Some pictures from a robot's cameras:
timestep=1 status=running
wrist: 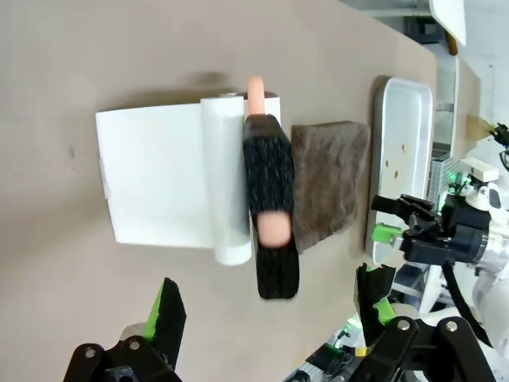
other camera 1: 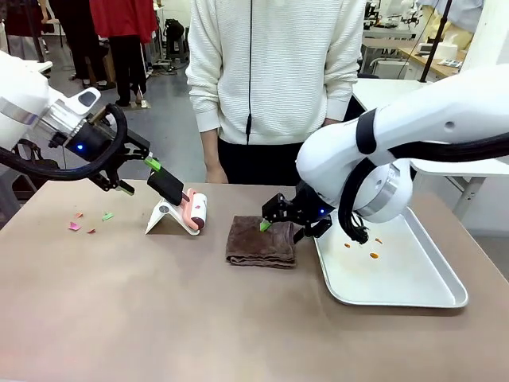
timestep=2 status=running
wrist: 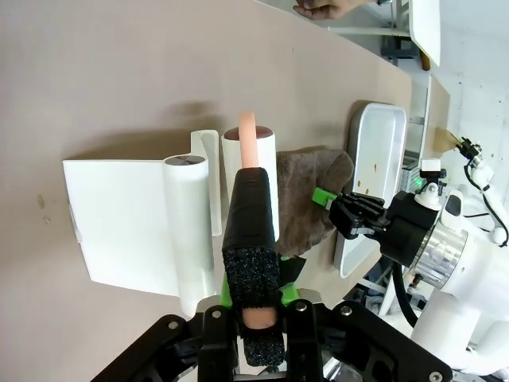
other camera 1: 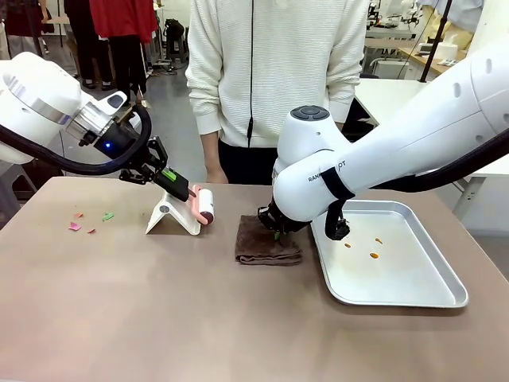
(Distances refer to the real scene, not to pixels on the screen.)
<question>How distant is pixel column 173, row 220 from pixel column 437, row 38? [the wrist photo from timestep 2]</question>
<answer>146.0 centimetres</answer>
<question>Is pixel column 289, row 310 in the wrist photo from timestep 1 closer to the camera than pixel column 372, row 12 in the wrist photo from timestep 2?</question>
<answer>yes</answer>
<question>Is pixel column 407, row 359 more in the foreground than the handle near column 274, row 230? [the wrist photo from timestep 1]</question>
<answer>yes</answer>
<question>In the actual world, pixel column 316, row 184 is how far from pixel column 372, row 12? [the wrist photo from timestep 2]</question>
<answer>285.9 centimetres</answer>
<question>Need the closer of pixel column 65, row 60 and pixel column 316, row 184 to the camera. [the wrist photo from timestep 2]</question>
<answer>pixel column 65, row 60</answer>
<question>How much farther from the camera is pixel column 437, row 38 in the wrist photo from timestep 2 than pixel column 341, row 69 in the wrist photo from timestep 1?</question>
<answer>58.8 centimetres</answer>
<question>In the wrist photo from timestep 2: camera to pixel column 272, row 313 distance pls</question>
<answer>10.7 centimetres</answer>
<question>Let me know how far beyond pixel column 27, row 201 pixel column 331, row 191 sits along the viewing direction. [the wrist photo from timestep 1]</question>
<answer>24.9 centimetres</answer>
